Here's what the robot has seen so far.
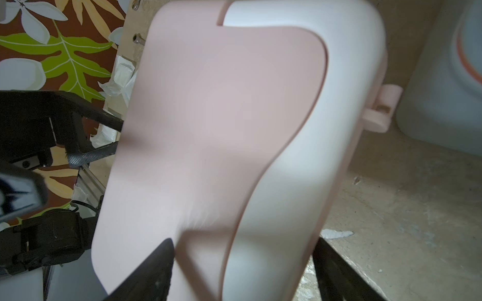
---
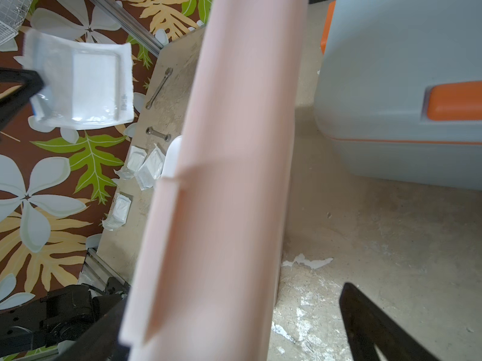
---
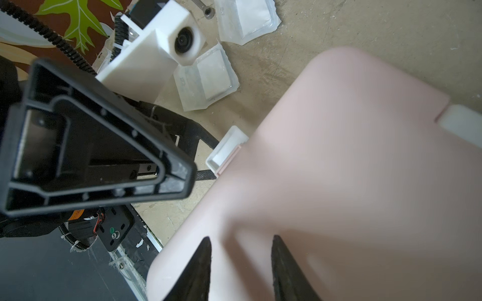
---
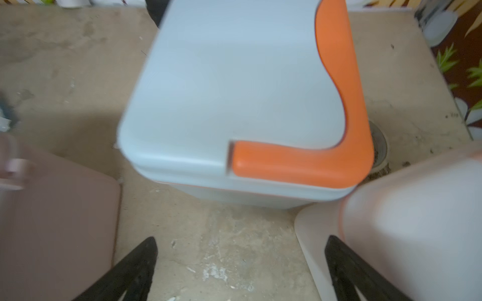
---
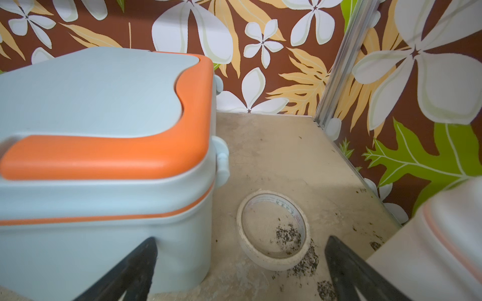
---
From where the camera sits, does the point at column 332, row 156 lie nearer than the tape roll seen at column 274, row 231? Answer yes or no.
No
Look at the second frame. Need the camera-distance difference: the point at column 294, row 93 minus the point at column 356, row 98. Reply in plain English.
Around -67 mm, I think.
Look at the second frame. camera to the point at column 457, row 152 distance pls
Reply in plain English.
That's 138 mm.
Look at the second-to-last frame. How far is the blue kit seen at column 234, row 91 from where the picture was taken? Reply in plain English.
The depth is 105 mm.
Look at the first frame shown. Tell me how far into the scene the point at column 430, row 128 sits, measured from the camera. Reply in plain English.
About 163 mm.
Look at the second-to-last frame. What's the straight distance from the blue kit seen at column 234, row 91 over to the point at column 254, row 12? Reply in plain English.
I get 73 mm.
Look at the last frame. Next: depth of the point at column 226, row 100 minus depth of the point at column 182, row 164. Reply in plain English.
Just about 409 mm.
